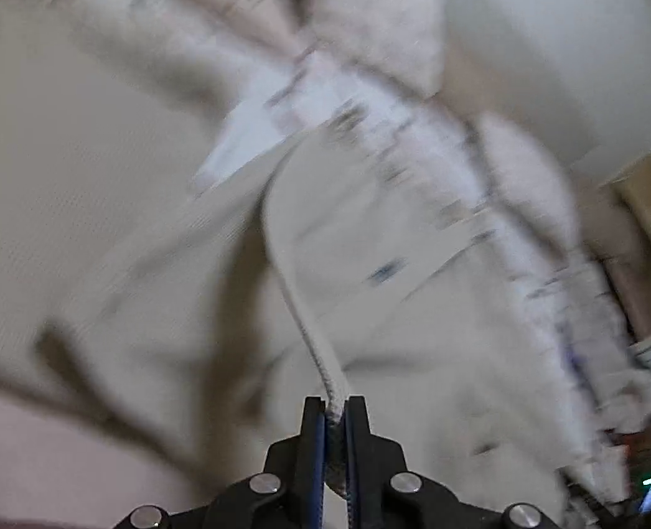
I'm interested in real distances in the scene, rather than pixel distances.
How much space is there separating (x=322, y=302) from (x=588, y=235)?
148.6 cm

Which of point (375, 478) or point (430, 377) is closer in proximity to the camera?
point (375, 478)

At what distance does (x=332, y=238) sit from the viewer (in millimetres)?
338

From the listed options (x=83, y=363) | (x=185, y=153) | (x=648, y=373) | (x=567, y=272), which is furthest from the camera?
(x=567, y=272)

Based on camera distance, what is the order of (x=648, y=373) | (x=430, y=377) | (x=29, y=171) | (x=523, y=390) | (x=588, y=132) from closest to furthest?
(x=29, y=171) → (x=430, y=377) → (x=523, y=390) → (x=648, y=373) → (x=588, y=132)

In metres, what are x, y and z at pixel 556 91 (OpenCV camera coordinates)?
(0.903, -0.720, 1.204)

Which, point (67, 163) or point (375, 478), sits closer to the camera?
point (375, 478)

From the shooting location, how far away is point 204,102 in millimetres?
301

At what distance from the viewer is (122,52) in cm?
26.8

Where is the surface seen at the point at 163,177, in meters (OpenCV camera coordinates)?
(-0.110, -0.061, 0.240)

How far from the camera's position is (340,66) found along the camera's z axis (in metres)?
0.672

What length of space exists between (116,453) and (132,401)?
1.02 inches

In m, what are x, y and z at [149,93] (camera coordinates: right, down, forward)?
(-0.144, -0.146, 0.269)

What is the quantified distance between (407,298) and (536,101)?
1.364 m

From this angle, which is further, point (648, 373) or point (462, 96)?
point (462, 96)

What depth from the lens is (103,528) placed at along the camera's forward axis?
11.1 centimetres

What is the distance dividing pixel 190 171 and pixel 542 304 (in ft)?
2.222

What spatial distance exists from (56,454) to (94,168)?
16.5 centimetres

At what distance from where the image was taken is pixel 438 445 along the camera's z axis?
0.889 ft

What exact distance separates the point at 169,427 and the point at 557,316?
0.776 m

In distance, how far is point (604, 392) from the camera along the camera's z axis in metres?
0.631

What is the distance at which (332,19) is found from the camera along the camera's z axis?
0.665 m

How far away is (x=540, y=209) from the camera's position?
32.48 inches
